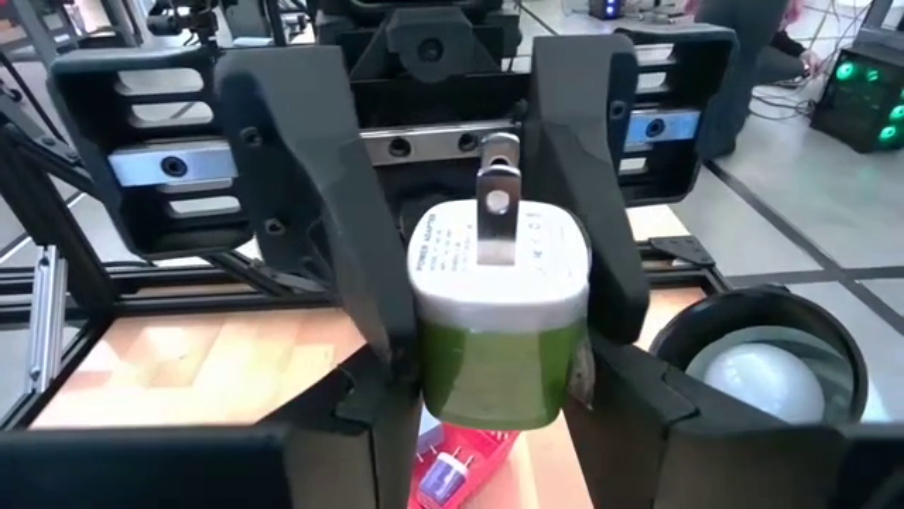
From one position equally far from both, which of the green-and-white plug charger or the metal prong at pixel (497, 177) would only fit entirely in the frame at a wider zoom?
the green-and-white plug charger

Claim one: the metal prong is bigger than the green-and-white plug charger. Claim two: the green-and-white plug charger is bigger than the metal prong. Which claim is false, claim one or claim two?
claim one

